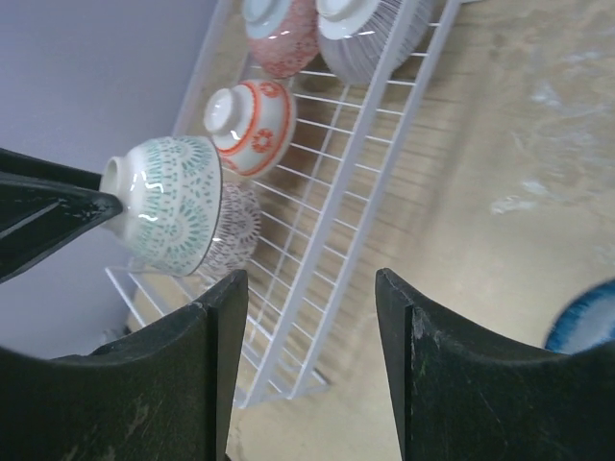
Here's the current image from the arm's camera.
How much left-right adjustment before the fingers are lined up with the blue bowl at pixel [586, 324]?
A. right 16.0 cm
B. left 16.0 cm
A

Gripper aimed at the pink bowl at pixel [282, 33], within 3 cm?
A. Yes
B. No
B

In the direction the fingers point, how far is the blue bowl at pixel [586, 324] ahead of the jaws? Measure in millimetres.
14 mm.

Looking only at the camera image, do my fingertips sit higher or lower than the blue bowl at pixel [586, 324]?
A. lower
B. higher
B

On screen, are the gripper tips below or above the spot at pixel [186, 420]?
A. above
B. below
A

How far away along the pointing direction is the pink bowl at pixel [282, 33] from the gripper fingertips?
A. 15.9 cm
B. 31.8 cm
B

